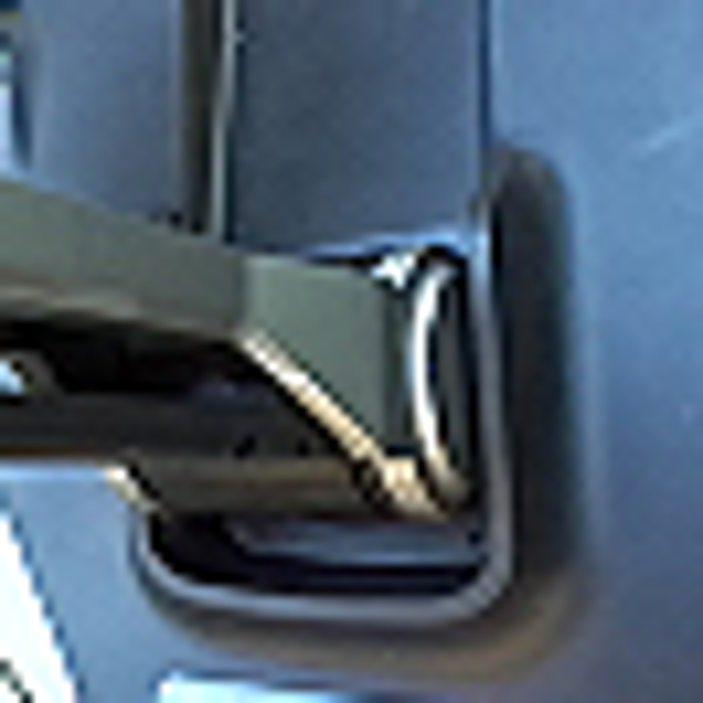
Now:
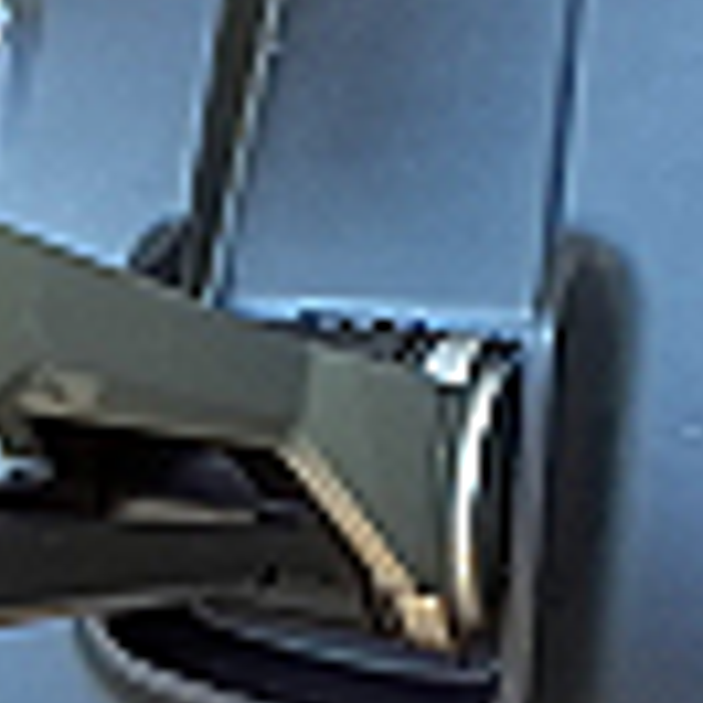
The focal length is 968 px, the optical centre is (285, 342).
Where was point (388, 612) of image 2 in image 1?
[377, 489]
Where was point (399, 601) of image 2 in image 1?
[381, 474]
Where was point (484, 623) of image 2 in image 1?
[467, 492]
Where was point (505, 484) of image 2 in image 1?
[468, 369]
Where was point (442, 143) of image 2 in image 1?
[389, 94]
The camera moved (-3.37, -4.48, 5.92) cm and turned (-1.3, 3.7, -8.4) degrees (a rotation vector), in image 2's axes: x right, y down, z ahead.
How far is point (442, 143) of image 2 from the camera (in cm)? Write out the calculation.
Match in image 1: (389, 94)
Lens distortion: small
Corrected for the turn = (389, 94) rotated by (1.3, -3.7, 8.4) degrees = (363, 85)
Disparity in x = 363 - 442 = -79 px
Pixels from centre = 363 - 285 = 78 px
Depth = (focal length * move right - pixels from centre * move ahead) / disparity = (968 * (-3.37) - 78 * 5.92) / (-79) = (-3262.16 - 461.76) / (-79) = -3723.92 / (-79) = 47.1 cm
